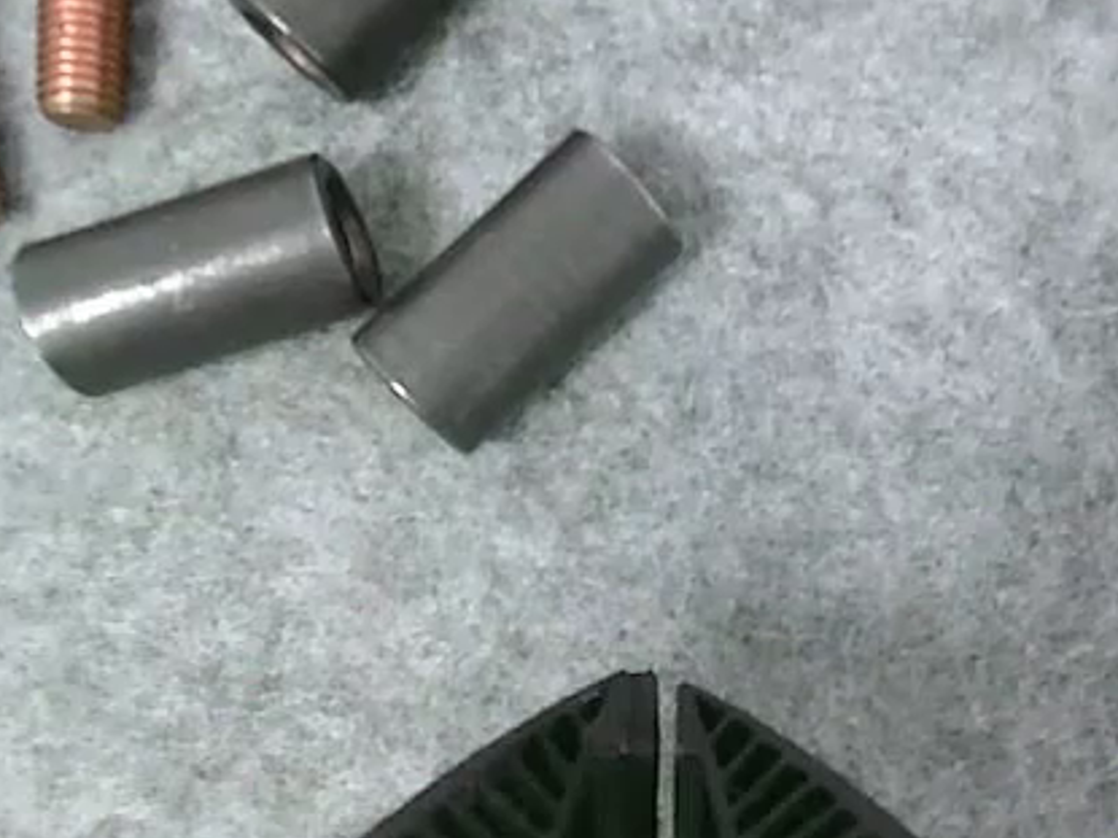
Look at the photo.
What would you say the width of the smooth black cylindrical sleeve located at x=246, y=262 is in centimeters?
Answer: 1.7 centimeters.
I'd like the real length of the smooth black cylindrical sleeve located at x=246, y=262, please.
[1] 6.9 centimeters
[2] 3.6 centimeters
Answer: 2
